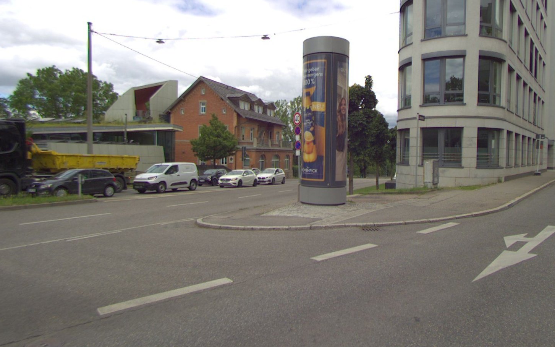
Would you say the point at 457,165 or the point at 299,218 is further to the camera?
the point at 457,165

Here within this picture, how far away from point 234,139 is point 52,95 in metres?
33.7

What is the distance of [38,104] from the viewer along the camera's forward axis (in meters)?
57.3

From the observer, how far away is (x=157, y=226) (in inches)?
441

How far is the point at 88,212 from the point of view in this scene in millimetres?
14026

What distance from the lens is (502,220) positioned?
865 cm

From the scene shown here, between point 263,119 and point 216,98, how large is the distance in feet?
23.7

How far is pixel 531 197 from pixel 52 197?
1875 centimetres

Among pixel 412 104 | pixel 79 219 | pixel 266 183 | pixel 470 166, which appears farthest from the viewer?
pixel 266 183

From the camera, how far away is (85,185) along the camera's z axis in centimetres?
1919

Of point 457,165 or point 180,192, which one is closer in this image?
point 457,165

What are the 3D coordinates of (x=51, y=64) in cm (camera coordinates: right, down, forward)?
(-3659, -1706, 6372)

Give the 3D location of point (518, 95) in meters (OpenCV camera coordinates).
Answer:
(14.47, -4.47, 21.67)

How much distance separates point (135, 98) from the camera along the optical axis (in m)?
56.8

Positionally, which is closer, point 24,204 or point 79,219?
point 79,219

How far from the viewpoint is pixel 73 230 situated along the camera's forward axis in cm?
1054

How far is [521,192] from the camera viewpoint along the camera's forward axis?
1382 centimetres

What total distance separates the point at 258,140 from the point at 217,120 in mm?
13241

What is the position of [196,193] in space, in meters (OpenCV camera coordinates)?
(-4.75, 1.13, 22.70)

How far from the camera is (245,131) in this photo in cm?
5061

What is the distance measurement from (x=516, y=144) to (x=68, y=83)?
2432 inches

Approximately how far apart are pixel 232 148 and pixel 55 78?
117 ft

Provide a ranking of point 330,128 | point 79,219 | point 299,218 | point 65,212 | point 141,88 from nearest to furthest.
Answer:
point 299,218 < point 330,128 < point 79,219 < point 65,212 < point 141,88
